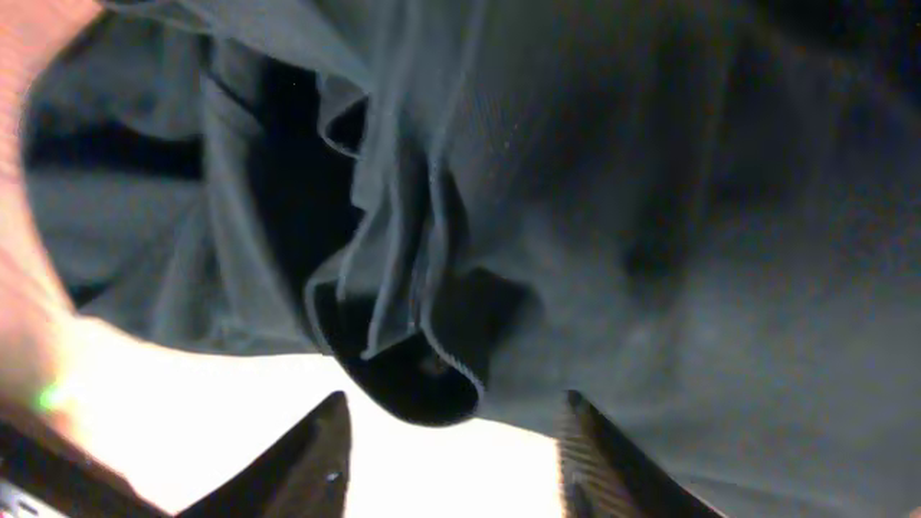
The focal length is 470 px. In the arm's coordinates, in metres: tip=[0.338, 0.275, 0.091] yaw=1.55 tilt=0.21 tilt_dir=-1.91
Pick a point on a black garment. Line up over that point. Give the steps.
Black garment: pixel (612, 223)
Going straight down, the gripper lands at: (481, 343)
Error right in the picture ≈ 0.031 m
Error up in the picture ≈ 0.032 m
Picture right, in the arm's axes = (cos(yaw), sin(yaw)) = (cos(1.55), sin(1.55)) = (0.021, 1.000)
Picture up, in the arm's axes = (-sin(yaw), cos(yaw)) = (-1.000, 0.021)
Move = error right × picture right + error up × picture up = 0.031 × (0.021, 1.000) + 0.032 × (-1.000, 0.021) = (-0.031, 0.032) m
Goal = tip + move = (0.338, 0.275) + (-0.031, 0.032) = (0.307, 0.307) m
Distance to move = √((-0.031)² + 0.032²) = 0.045 m
Already lined up (within 0.02 m)? 0.045 ≥ 0.02, so no
